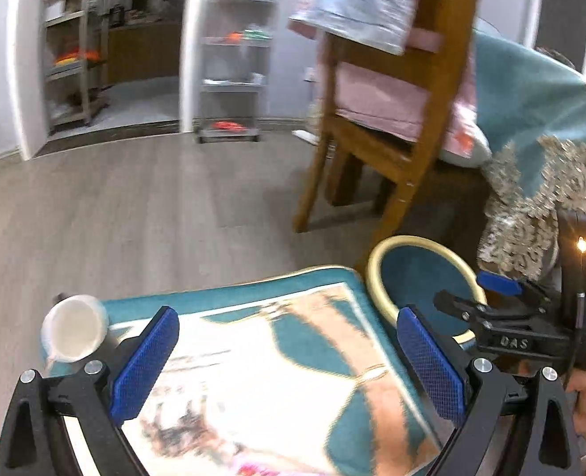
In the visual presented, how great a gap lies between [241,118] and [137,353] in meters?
1.60

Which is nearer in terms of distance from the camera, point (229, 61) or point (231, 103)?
point (229, 61)

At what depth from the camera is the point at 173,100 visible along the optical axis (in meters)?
2.00

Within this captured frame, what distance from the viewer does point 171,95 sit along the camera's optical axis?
6.903 ft

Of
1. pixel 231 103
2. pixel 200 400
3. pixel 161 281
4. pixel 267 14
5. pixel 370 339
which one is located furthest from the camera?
pixel 231 103

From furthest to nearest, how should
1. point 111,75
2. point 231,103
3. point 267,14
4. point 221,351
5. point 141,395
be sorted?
point 111,75 > point 231,103 > point 267,14 > point 221,351 > point 141,395

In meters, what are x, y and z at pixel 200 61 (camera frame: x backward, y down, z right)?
(-1.137, -0.913, -0.476)

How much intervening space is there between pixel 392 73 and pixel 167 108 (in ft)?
6.29

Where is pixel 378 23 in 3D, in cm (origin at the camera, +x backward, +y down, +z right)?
(-31.8, -34.1, 13.8)

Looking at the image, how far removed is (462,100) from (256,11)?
50.00 inches

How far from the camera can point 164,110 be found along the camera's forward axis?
1744 mm

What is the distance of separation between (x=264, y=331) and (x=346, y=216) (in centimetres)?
74.7

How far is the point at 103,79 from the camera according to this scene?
64.95 inches

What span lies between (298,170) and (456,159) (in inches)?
34.43

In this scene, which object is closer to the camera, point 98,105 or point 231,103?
point 231,103

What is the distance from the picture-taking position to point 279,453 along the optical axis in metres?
0.25

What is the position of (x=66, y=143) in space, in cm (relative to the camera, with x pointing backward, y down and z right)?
(-122.2, -61.0, -146.2)

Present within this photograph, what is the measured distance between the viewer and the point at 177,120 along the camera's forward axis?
5.242ft

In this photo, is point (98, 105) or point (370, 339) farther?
point (98, 105)

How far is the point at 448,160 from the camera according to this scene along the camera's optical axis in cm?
48.7

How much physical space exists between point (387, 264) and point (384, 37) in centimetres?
43.6

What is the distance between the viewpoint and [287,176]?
1.21m

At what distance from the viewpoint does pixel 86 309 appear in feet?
0.76
